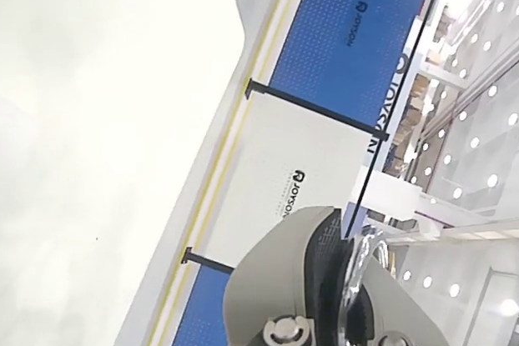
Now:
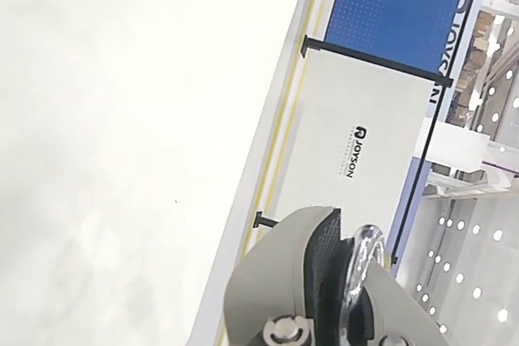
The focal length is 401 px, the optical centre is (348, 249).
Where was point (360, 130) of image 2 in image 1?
[298, 173]
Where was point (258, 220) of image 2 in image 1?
[187, 256]
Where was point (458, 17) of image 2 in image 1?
[397, 76]
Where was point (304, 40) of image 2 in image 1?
[249, 83]
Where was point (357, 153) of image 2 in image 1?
[294, 196]
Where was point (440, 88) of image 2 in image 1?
[377, 140]
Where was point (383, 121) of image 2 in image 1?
[321, 166]
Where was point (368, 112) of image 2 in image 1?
[307, 156]
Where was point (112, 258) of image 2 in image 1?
[22, 292]
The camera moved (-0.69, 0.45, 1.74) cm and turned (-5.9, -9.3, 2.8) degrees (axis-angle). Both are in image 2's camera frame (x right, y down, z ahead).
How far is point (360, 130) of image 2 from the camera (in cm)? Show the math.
Match in image 1: (298, 173)
Lens distortion: small
With the camera's turn undone = (298, 173) rotated by (5.9, 9.3, -2.8) degrees = (358, 131)
Disparity in x = 358 - 360 = -2 px, too small to triangulate
Depth by eye ≈ 312.9 cm
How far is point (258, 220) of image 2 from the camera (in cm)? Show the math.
Match in image 1: (187, 256)
Lens distortion: small
With the camera's turn undone = (187, 256) rotated by (5.9, 9.3, -2.8) degrees = (258, 221)
Disparity in y = 221 - 220 = 1 px, too small to triangulate
Depth by eye ≈ 322.4 cm
